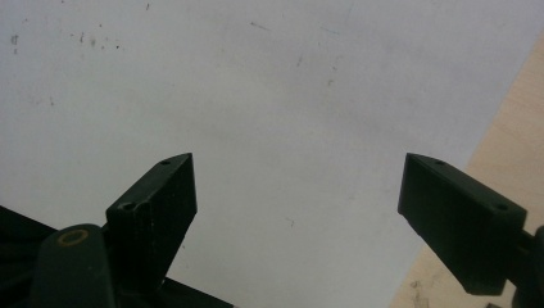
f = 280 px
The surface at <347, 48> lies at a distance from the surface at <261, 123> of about 0.084 metres.
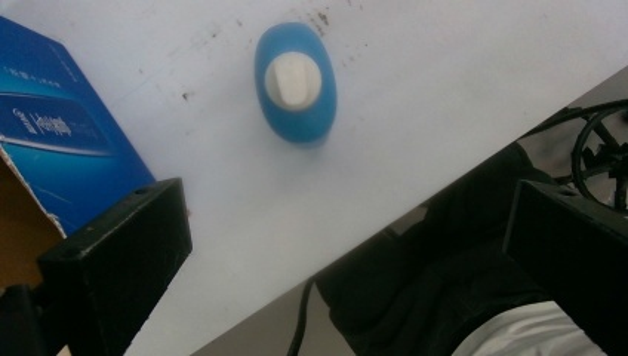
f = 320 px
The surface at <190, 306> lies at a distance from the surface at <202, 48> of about 0.307 metres.
